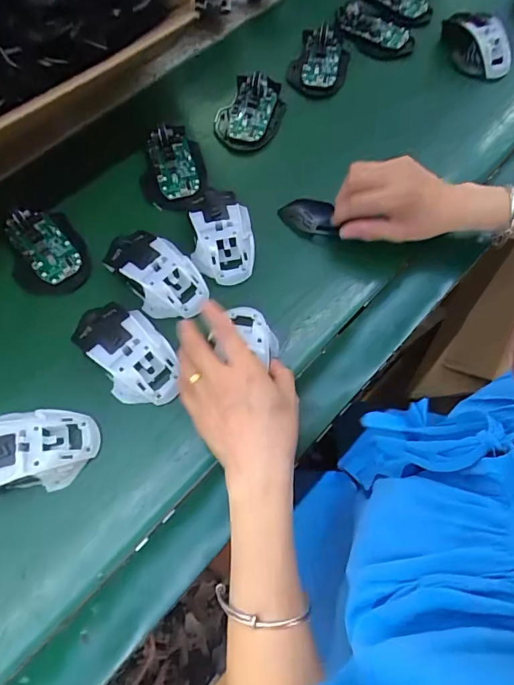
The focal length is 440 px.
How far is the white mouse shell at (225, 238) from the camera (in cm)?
45.9
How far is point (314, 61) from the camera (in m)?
0.58
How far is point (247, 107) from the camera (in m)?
0.53
